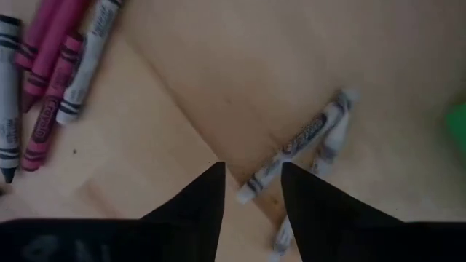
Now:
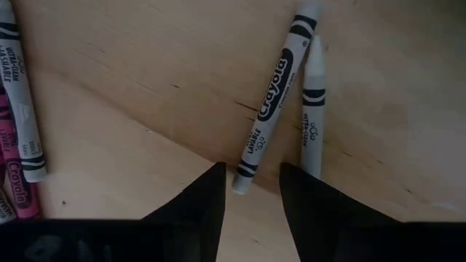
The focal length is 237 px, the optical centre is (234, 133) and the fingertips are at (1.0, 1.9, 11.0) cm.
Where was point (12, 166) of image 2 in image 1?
[50, 102]
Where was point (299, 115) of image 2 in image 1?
[310, 161]
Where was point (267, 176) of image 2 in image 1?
[266, 199]
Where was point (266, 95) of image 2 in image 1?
[296, 139]
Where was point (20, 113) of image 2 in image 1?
[87, 64]
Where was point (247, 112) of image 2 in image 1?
[274, 144]
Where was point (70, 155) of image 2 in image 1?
[106, 114]
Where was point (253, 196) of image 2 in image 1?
[249, 212]
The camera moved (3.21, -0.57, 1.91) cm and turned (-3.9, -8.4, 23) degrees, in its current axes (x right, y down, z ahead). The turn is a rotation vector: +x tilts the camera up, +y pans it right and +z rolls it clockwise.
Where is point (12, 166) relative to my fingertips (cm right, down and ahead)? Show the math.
Match in image 1: (50, 102)
Lens distortion: small
With the camera's turn undone = (50, 102) rotated by (3.9, 8.4, -23) degrees = (99, 151)
Parallax in x = 99 - 12 = 87 px
Pixels from centre = 99 - 234 = -135 px
Depth = (focal length * move right - pixels from centre * move ahead) / parallax = (237 * 3.21 - (-135) * 1.91) / 87 = (760.77 - (-257.85)) / 87 = 1018.62 / 87 = 11.7 cm
Right of the camera: about -11.2 cm
Down from the camera: about 1.7 cm
From the fingertips = (right, down, depth) - fingertips = (-11.2, 1.7, 11.7) - (1.0, 1.9, 11.0) = (-12.2, -0.2, 0.7) cm
If I closed now, would that point be between the fingertips? no
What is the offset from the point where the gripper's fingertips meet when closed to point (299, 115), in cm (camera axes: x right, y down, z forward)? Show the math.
Match in image 1: (310, 161)
Lens distortion: small
With the camera's turn undone = (310, 161) rotated by (3.9, 8.4, -23) degrees = (352, 105)
Parallax in x = 352 - 299 = 53 px
Pixels from centre = 352 - 234 = 118 px
Depth = (focal length * move right - pixels from centre * move ahead) / parallax = (237 * 3.21 - 118 * 1.91) / 53 = (760.77 - 225.38) / 53 = 535.39 / 53 = 10.1 cm
Right of the camera = (x - centre x) * depth / focal length = (299 - 234) * 10.1 / 237 = 2.8 cm
Down from the camera = (y - centre y) * depth / focal length = (115 - 133) * 10.1 / 237 = -0.8 cm
From the fingertips = (right, down, depth) - fingertips = (2.8, -0.8, 10.1) - (1.0, 1.9, 11.0) = (1.8, -2.7, -0.9) cm
If I closed now, would that point be between the fingertips? no
